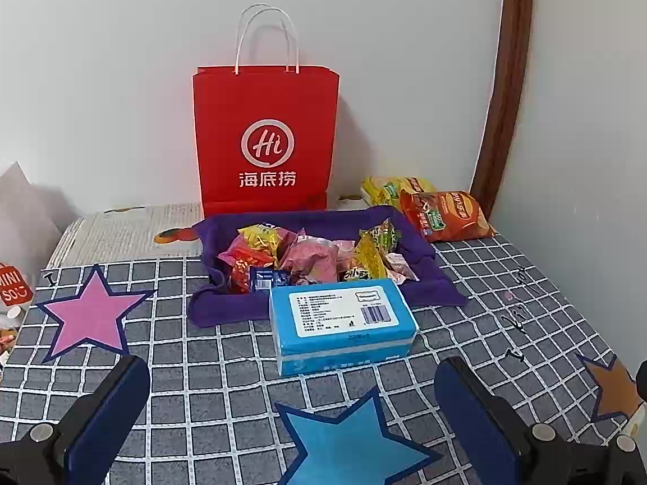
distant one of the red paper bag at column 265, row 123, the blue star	The red paper bag.
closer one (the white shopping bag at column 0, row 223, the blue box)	The blue box.
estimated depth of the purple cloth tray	0.413 metres.
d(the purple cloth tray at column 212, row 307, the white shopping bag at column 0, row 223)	0.431 metres.
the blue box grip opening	0.097 metres.
